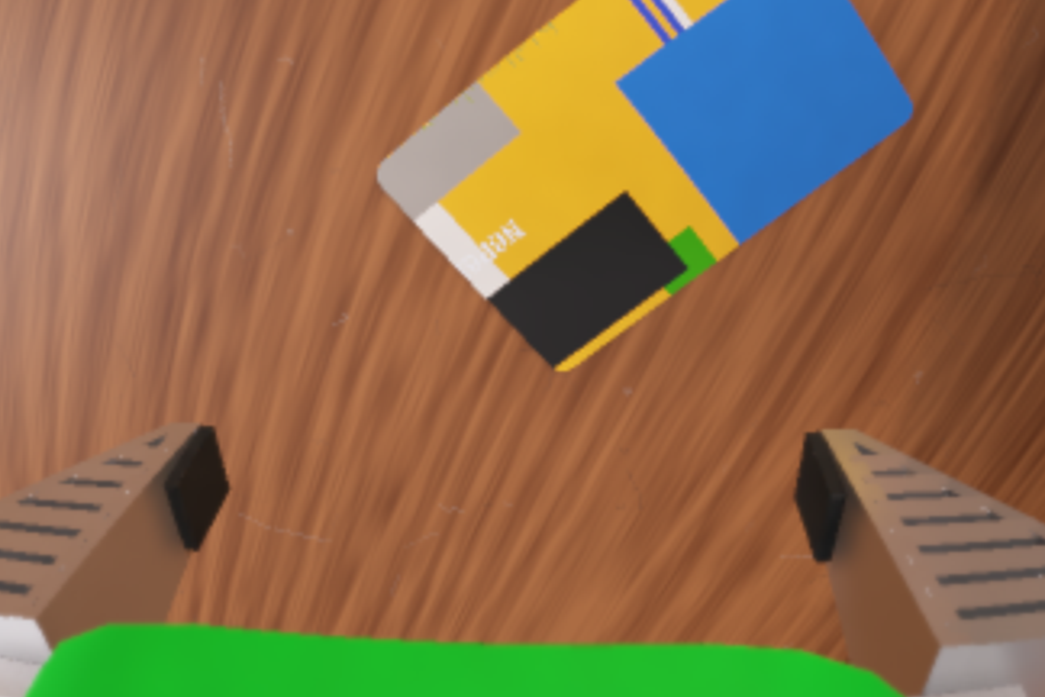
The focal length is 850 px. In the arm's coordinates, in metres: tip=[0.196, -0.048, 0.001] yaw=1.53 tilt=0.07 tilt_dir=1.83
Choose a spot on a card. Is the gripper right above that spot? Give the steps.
Card: pixel (649, 127)
Going straight down, the gripper lands at: (506, 298)
Offset right in the picture: about 0.026 m
Offset up in the picture: about 0.032 m
Picture right, in the arm's axes = (cos(yaw), sin(yaw)) = (cos(1.53), sin(1.53)) = (0.041, 0.999)
Picture up, in the arm's axes = (-sin(yaw), cos(yaw)) = (-0.999, 0.041)
Move = offset right * picture right + offset up * picture up = 0.026 * (0.041, 0.999) + 0.032 * (-0.999, 0.041) = (-0.031, 0.027) m
Goal = tip + move = (0.196, -0.048) + (-0.031, 0.027) = (0.165, -0.021) m
Distance to move = sqrt((-0.031)^2 + 0.027^2) = 0.041 m
Lined up (within 0.02 m)? 0.041 >= 0.02, so no
